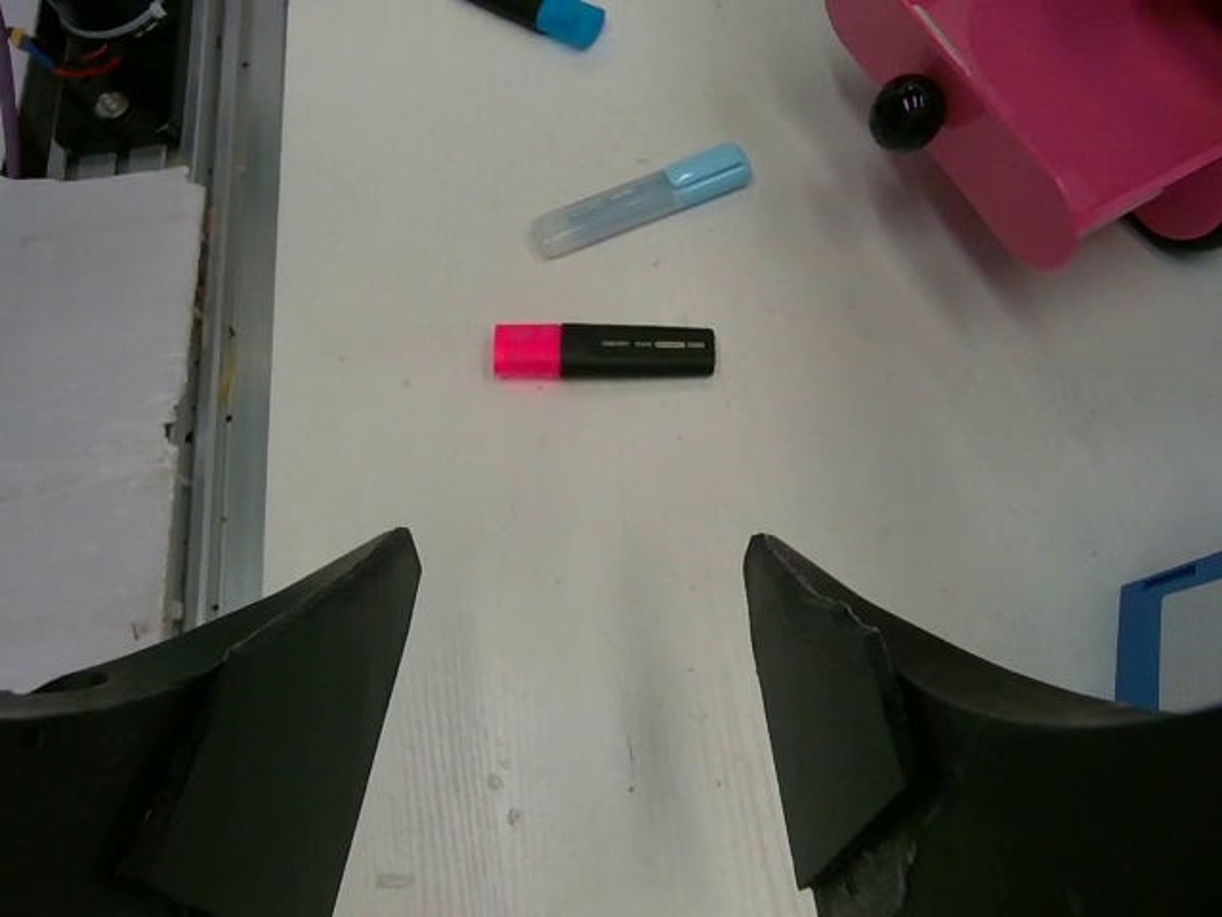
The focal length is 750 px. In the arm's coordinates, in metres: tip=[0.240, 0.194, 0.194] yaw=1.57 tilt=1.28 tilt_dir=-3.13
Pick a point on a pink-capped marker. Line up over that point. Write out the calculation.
Pink-capped marker: pixel (604, 352)
Spot straight below the gripper: (608, 669)
Error right in the image ≈ -0.003 m
Error up in the image ≈ 0.142 m
Image right, in the arm's axes = (cos(yaw), sin(yaw)) = (cos(1.57), sin(1.57)) = (0.001, 1.000)
Image up, in the arm's axes = (-sin(yaw), cos(yaw)) = (-1.000, 0.001)
Move = error right × image right + error up × image up = -0.003 × (0.001, 1.000) + 0.142 × (-1.000, 0.001) = (-0.142, -0.003) m
Target = tip + move = (0.240, 0.194) + (-0.142, -0.003) = (0.098, 0.191) m
Length of the move = √((-0.142)² + (-0.003)²) = 0.142 m
Already lined up (within 0.02 m)? 0.142 ≥ 0.02, so no
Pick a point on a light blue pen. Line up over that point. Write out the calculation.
Light blue pen: pixel (640, 199)
Spot straight below the gripper: (608, 669)
Error right in the image ≈ 0.015 m
Error up in the image ≈ 0.233 m
Image right, in the arm's axes = (cos(yaw), sin(yaw)) = (cos(1.57), sin(1.57)) = (0.001, 1.000)
Image up, in the arm's axes = (-sin(yaw), cos(yaw)) = (-1.000, 0.001)
Move = error right × image right + error up × image up = 0.015 × (0.001, 1.000) + 0.233 × (-1.000, 0.001) = (-0.233, 0.015) m
Target = tip + move = (0.240, 0.194) + (-0.233, 0.015) = (0.007, 0.209) m
Length of the move = √((-0.233)² + 0.015²) = 0.233 m
Already lined up (within 0.02 m)? 0.233 ≥ 0.02, so no
